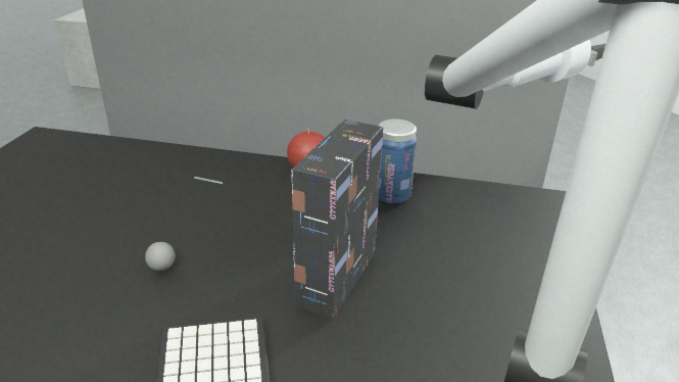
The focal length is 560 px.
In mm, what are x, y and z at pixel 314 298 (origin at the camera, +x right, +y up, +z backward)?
(-33, -143, -743)

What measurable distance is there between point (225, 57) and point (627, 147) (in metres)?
1.157

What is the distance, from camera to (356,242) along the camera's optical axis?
2.516 feet

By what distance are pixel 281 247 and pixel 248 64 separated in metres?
0.628

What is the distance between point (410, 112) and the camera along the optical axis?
4.339 feet

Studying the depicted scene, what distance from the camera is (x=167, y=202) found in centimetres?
97.8

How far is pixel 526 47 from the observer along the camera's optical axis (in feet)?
1.365

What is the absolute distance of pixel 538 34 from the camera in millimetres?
388

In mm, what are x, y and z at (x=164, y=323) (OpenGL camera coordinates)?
(-231, -175, -732)

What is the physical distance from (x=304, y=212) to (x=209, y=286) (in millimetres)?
216

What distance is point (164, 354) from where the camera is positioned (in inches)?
26.33

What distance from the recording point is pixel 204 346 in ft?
2.233

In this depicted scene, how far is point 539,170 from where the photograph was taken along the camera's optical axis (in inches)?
52.34

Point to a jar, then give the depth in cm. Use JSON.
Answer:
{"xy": [397, 160], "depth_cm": 93.9}

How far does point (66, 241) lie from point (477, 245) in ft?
2.143

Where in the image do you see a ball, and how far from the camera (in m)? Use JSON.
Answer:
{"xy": [159, 255], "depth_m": 0.796}

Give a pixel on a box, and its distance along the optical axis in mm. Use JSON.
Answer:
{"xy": [335, 215], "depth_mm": 660}
